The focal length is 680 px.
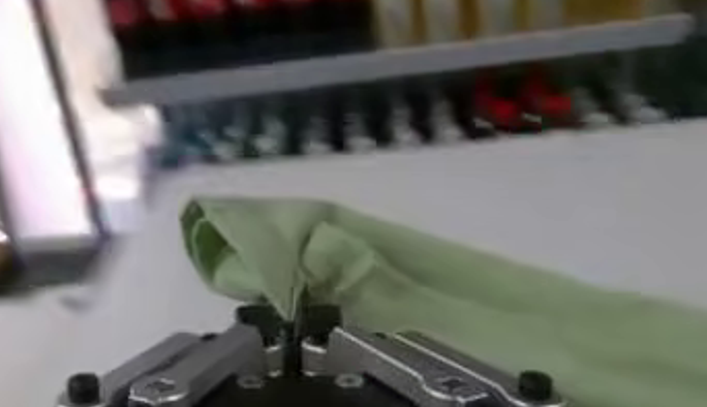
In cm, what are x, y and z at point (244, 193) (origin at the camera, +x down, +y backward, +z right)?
(-0.8, -51.6, -8.4)

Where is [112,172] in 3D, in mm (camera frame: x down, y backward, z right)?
(-82, -1782, -658)

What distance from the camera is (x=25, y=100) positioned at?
179.1cm

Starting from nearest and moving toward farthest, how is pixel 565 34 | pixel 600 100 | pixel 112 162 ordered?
pixel 565 34, pixel 600 100, pixel 112 162

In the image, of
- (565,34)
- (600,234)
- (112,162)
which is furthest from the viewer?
(112,162)

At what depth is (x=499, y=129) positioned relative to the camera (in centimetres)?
112.8

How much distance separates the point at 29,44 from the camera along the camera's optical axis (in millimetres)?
1709

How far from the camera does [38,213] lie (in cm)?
197.3

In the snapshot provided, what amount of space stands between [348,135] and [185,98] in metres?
0.29

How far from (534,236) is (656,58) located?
88.6 centimetres

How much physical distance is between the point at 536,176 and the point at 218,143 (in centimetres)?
79.2

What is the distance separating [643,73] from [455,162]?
83.4 centimetres

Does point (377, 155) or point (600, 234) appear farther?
point (377, 155)

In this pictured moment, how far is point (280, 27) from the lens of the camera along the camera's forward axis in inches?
41.32

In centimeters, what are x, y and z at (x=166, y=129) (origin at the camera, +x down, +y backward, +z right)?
(-14.4, -128.6, -36.6)

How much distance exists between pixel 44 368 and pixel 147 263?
0.343 feet

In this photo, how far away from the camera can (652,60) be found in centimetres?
120.0

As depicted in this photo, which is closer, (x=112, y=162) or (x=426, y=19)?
(x=426, y=19)

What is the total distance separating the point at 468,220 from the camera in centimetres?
45.5

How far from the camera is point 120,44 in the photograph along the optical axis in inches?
41.79

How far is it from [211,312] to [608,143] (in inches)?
12.53

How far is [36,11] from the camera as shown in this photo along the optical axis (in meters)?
0.93

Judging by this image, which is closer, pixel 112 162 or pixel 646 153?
pixel 646 153
